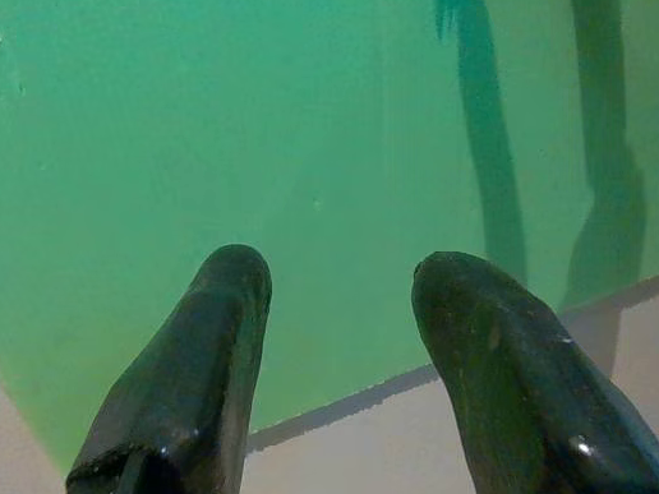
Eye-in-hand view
- Compared with pixel [106, 51], is pixel [160, 224] closer to the camera? Return a boolean.
= False
- What distance separates pixel [443, 309] from the camera in centimetres? Just the number.
= 8.9
- Camera-to-pixel [653, 449] range in centimetres? Just the number.
= 5.9
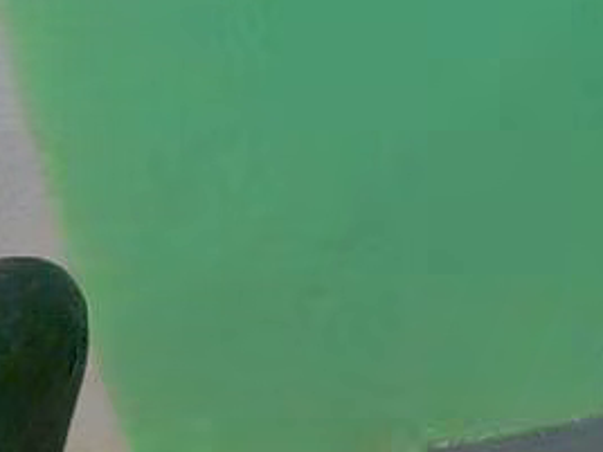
- Compared with pixel [158, 28], is pixel [68, 387] closer to the camera? Return a boolean.
= True
- What distance separates pixel [412, 61] from the camera in centimetres? Just the number.
= 20.7
- Camera-to-pixel [250, 421] range in centimetres? Just the number.
= 25.1
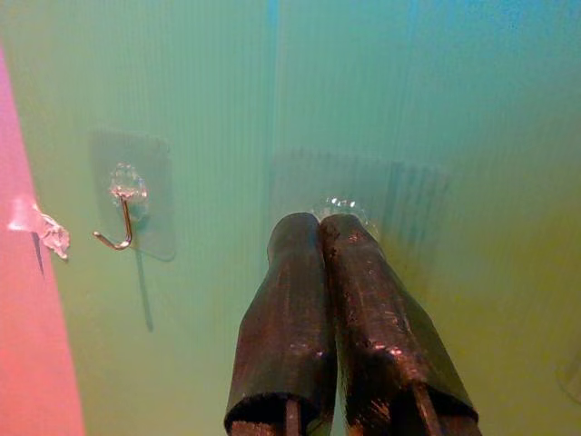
- Compared with pixel [203, 306], is pixel [24, 63] closer to the camera? Return a boolean.
= False
- What distance separates pixel [459, 116] from the camera in centimetres? Just the number.
= 9.6
- Camera-to-pixel [520, 270] range in centimetres? Just the number.
= 9.9
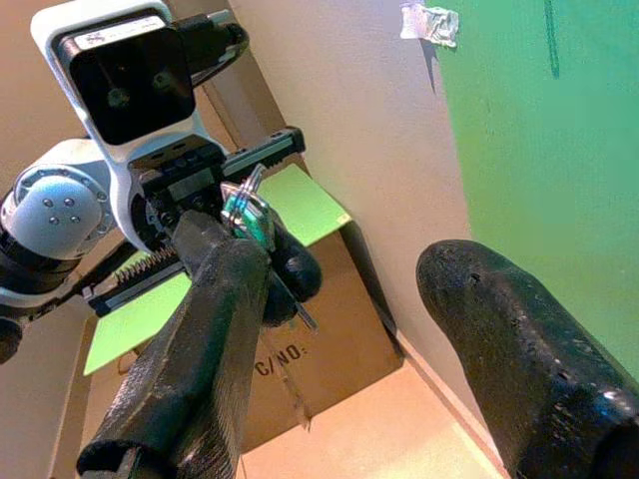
- Compared with pixel [452, 464], is pixel [580, 26] closer to the camera? Return a boolean.
= True
- What distance separates pixel [28, 273] from the camera in centimetres? Just the number.
= 25.4
- Camera-to-pixel [152, 366] range in centimetres? Just the number.
= 6.1
